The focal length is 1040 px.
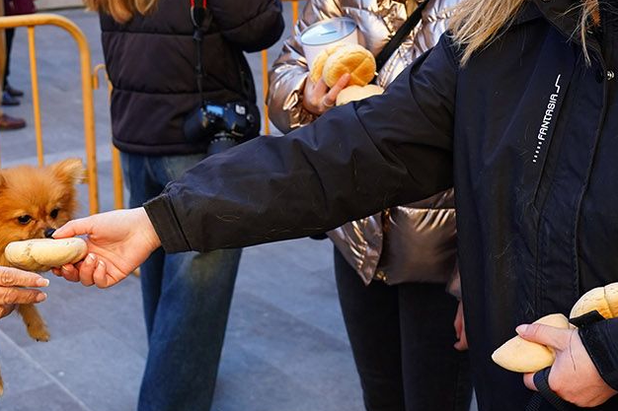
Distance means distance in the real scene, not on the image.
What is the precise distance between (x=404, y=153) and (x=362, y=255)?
739 mm

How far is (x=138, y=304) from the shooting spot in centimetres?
560

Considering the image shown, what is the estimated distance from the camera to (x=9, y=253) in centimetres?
232

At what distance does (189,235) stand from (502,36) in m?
0.76

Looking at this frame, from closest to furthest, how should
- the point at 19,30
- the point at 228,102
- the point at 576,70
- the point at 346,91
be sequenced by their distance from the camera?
the point at 576,70 < the point at 346,91 < the point at 228,102 < the point at 19,30

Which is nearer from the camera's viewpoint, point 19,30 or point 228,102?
point 228,102

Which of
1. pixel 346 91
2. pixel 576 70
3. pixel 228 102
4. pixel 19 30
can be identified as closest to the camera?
pixel 576 70

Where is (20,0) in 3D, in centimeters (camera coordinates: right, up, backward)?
(-278, 199, -972)

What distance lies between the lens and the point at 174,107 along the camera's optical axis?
399 cm

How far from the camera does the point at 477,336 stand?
2.12 meters

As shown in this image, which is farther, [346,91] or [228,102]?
[228,102]

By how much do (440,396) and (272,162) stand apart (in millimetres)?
1097

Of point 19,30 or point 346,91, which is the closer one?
point 346,91

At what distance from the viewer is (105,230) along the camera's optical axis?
2366mm

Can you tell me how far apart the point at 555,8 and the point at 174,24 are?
221cm

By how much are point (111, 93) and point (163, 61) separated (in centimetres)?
46

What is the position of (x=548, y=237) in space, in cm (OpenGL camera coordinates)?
(42, -5, -192)

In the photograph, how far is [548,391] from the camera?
6.03 ft

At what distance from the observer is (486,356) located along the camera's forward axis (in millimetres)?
2108

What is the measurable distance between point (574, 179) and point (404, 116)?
18.4 inches

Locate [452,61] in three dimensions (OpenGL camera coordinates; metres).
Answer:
(0.30, 0.30, -2.22)

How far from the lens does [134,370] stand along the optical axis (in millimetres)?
4852

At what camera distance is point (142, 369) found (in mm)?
4857
